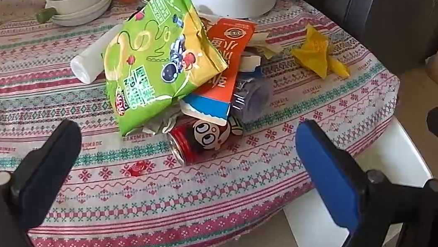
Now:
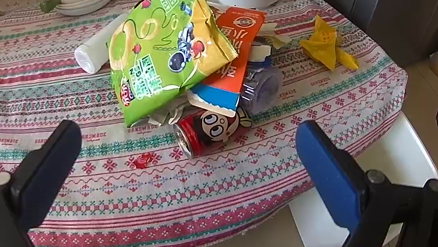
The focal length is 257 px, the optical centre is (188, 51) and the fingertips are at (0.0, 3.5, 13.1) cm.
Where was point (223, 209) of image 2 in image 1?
[216, 215]
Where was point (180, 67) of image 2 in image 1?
[172, 78]
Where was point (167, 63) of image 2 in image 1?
[160, 74]
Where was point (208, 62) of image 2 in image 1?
[199, 73]
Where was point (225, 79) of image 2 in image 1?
[216, 89]
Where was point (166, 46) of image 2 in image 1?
[159, 57]
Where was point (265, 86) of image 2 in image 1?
[256, 96]
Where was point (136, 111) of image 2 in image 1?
[130, 120]
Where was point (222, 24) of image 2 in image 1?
[213, 35]
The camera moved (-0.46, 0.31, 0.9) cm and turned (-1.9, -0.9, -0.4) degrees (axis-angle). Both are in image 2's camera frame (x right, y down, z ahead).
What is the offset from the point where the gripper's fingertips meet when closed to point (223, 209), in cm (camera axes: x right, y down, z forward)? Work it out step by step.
In image 1: (216, 215)
Lens distortion: too large to triangulate
Depth ~ 24.6 cm
Right of the camera ~ 4.0 cm
Down from the camera ~ 17.7 cm
Offset = (right, down, depth) - fingertips = (4.0, 17.7, 24.6) - (0.0, 3.5, 13.1) = (4.0, 14.2, 11.5) cm
Between the fingers? no
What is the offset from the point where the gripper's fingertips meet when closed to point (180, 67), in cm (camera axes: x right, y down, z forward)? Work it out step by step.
In image 1: (172, 78)
Lens distortion: small
Without the rotation = (172, 78) rotated by (1.9, 0.9, 0.4) degrees = (176, 69)
Parallax in x = 176 - 180 = -4 px, too small to triangulate
Depth ~ 27.3 cm
Right of the camera = (x - centre x) * depth / focal length = (180 - 188) * 27.3 / 257 = -0.8 cm
Down from the camera = (y - centre y) * depth / focal length = (67 - 51) * 27.3 / 257 = 1.7 cm
Offset = (right, down, depth) - fingertips = (-0.8, 1.7, 27.3) - (0.0, 3.5, 13.1) = (-0.8, -1.8, 14.2) cm
Between the fingers? no
